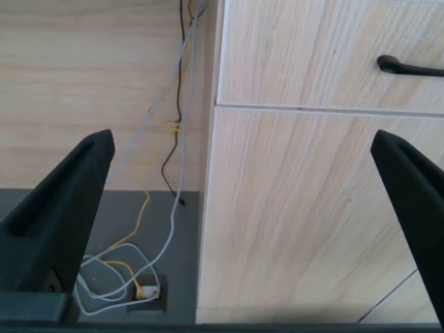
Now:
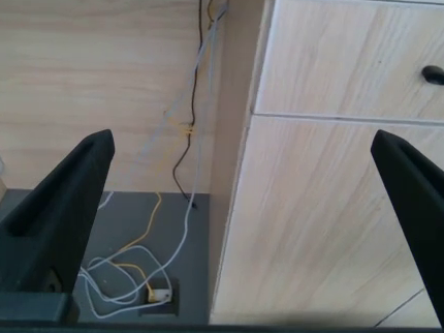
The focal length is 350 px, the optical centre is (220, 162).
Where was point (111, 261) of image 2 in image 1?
[99, 258]
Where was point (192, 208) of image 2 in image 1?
[180, 205]
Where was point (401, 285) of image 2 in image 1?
[382, 277]
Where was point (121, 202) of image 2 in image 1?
[110, 200]
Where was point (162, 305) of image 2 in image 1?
[150, 302]
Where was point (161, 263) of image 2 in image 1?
[149, 259]
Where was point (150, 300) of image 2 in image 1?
[137, 297]
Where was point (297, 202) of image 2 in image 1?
[269, 193]
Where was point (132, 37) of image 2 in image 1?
[116, 35]
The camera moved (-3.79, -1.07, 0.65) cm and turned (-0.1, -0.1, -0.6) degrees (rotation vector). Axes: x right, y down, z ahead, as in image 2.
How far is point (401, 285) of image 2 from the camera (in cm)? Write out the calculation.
Match in image 1: (382, 277)
Lens distortion: small
Without the rotation = (382, 277) rotated by (0.1, 0.1, 0.6) degrees = (381, 278)
Shift in x = 381 − 401 = -20 px
Pixels from centre = 381 − 220 = 161 px
Depth = (focal length × move right − pixels from centre × move ahead) / shift = (350 × (-3.79) − 161 × 0.65) / (-20) = (-1326.5 − 104.65) / (-20) = -1431.15 / (-20) = 71.6 cm
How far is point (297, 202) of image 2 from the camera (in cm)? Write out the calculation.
Match in image 1: (269, 193)
Lens distortion: small
Without the rotation = (269, 193) rotated by (0.1, 0.1, 0.6) degrees = (269, 193)
Shift in x = 269 − 297 = -28 px
Pixels from centre = 269 − 220 = 49 px
Depth = (focal length × move right − pixels from centre × move ahead) / shift = (350 × (-3.79) − 49 × 0.65) / (-28) = (-1326.5 − 31.85) / (-28) = -1358.35 / (-28) = 48.5 cm
